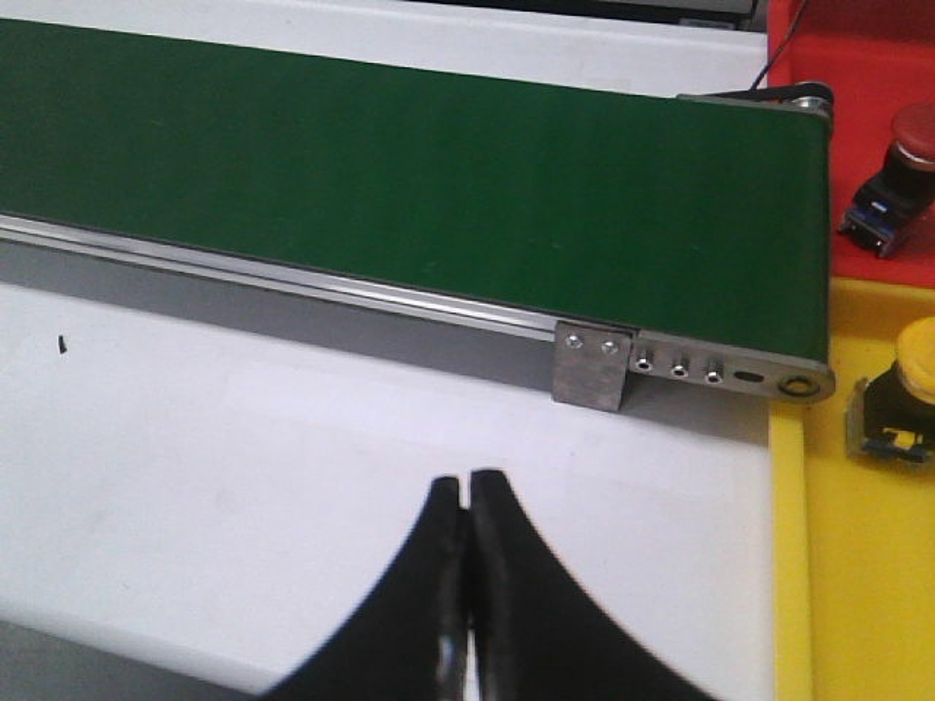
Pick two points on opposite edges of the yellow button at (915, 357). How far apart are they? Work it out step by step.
Real size ≈ 2.9 cm
Opposite edges: (915, 322), (915, 396)
Size in pixels = 396 - 322 = 74 px
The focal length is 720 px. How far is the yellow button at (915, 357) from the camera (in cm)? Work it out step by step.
Depth = focal length · real size / size in pixels = 720 · 2.9 / 74 = 28.2 cm
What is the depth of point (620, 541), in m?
0.324
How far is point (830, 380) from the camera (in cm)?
28.9
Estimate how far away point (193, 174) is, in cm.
37.3
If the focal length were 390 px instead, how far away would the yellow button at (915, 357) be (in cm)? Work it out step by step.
Depth = focal length · real size / size in pixels = 390 · 2.9 / 74 = 15.3 cm
